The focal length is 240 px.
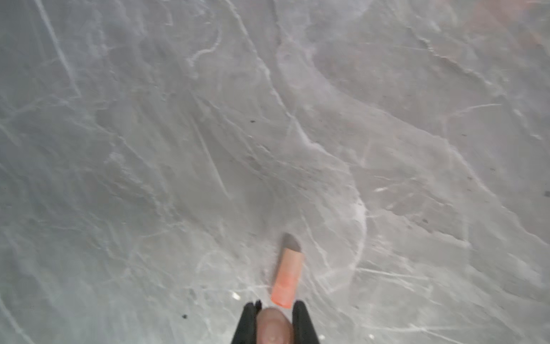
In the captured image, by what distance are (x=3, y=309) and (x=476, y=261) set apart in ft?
1.140

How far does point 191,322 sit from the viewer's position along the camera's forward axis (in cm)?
16.2

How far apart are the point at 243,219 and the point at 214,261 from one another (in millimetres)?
34

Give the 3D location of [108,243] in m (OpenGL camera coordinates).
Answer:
(-0.113, -0.046, -0.164)

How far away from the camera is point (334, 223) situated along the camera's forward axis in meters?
0.188

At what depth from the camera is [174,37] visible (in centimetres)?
19.8

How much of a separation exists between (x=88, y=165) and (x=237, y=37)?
147mm

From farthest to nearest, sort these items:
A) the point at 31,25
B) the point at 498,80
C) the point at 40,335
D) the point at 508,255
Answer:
the point at 498,80 → the point at 508,255 → the point at 31,25 → the point at 40,335

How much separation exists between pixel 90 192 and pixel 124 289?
2.63 inches

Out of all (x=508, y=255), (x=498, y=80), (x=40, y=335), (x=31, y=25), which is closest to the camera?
(x=40, y=335)

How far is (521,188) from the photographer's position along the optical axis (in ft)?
0.726

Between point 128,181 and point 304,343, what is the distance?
0.159m

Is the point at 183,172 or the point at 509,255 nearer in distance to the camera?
the point at 183,172

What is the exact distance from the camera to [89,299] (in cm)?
15.6

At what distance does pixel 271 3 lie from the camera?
8.57 inches

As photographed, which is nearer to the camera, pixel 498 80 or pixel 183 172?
pixel 183 172

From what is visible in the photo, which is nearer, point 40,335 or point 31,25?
point 40,335

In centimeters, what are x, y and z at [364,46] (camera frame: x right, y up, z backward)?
(8.4, 11.0, -22.4)

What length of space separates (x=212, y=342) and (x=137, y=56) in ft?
0.677

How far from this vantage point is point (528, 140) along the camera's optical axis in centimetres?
23.3

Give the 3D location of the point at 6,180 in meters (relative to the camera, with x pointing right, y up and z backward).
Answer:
(-0.179, -0.005, -0.162)

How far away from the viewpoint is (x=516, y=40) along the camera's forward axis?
0.836 ft

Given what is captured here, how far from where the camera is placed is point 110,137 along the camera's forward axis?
177 mm
